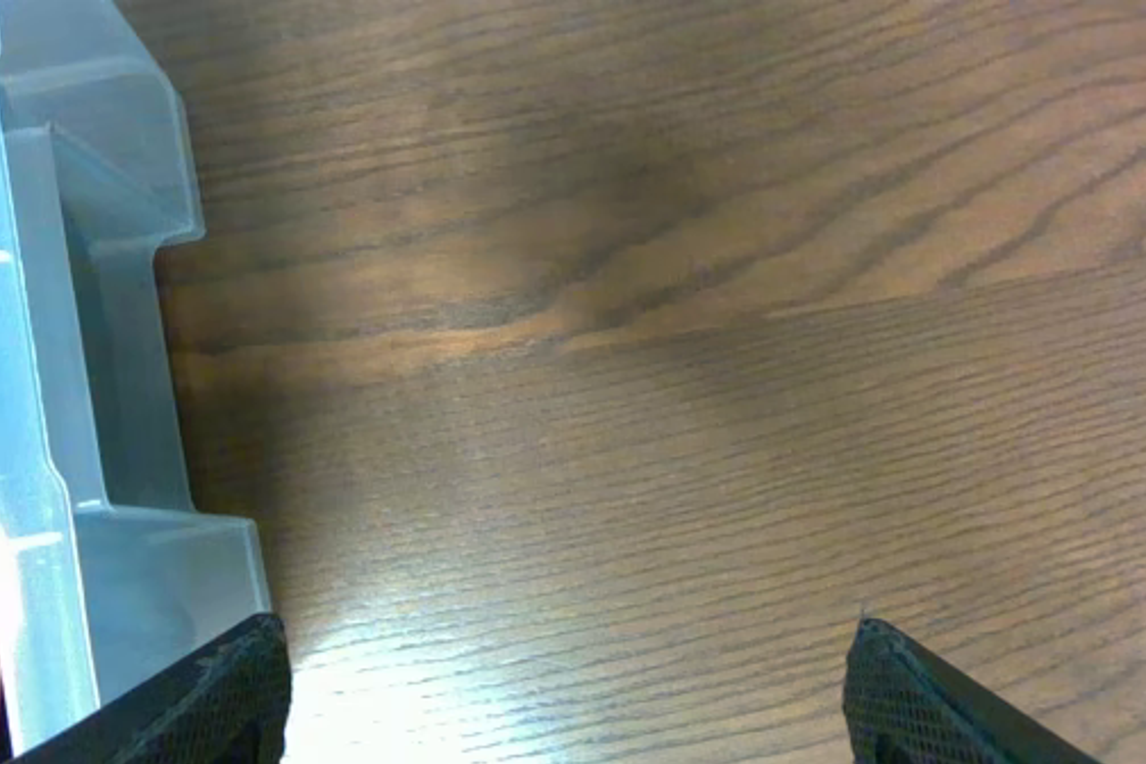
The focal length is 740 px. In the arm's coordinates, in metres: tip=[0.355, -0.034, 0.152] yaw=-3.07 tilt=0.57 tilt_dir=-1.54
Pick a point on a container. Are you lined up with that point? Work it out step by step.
Container: at (55, 355)
Where the gripper would land: (555, 570)
Gap right in the image ~ -0.095 m
Gap up in the image ~ 0.049 m
Image right, in the arm's axes = (cos(yaw), sin(yaw)) = (cos(-3.07), sin(-3.07)) = (-0.997, -0.072)
Image up, in the arm's axes = (-sin(yaw), cos(yaw)) = (0.072, -0.997)
Move = gap right * image right + gap up * image up = -0.095 * (-0.997, -0.072) + 0.049 * (0.072, -0.997) = (0.098, -0.042) m
New position = tip + move = (0.355, -0.034) + (0.098, -0.042) = (0.453, -0.076) m
Distance to move = sqrt(0.098**2 + (-0.042)**2) = 0.107 m
Lined up (within 0.02 m)? 0.107 >= 0.02, so no
